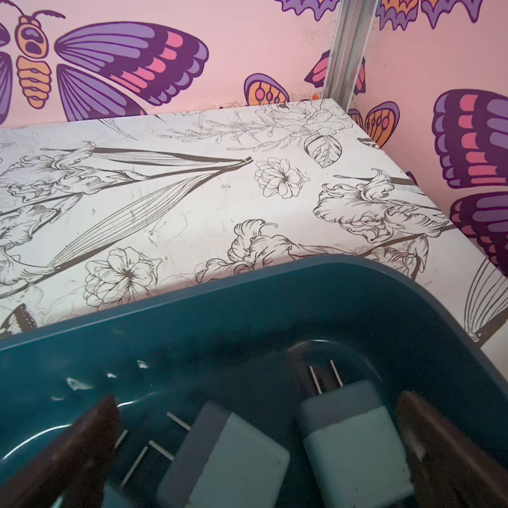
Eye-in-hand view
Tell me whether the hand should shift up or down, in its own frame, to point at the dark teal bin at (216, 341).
Down.
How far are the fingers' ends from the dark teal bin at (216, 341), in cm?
~7.0 cm.
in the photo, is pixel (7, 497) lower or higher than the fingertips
Lower.
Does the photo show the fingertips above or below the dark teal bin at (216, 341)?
Below.
